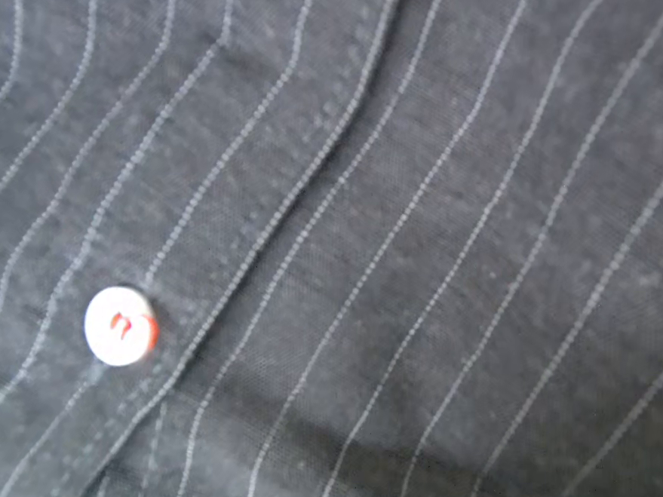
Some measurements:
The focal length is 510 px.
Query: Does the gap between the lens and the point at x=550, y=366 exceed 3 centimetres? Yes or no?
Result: Yes
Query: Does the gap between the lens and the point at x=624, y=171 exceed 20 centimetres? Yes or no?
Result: No
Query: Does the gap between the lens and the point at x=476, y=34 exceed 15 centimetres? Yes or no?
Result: No
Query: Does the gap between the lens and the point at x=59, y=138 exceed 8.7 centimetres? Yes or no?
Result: Yes
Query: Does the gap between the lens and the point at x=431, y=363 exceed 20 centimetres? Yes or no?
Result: No
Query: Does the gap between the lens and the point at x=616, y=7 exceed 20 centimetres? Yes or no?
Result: No
